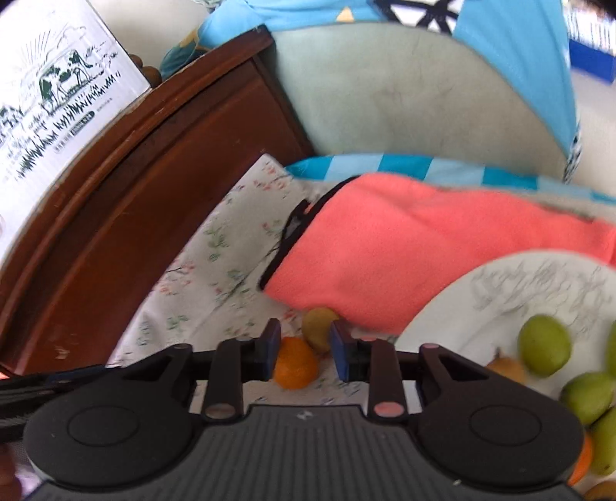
which nearer point column 78, row 202 or point column 171, row 335	Point column 78, row 202
point column 164, row 147 distance from lens	232 mm
point column 298, row 26 camera distance	219 mm
farther one between point column 130, row 130 and point column 448, row 37	Point column 130, row 130
depth reading for point column 411, row 100	226 mm
distance point column 171, row 335 to point column 411, row 100	319 mm
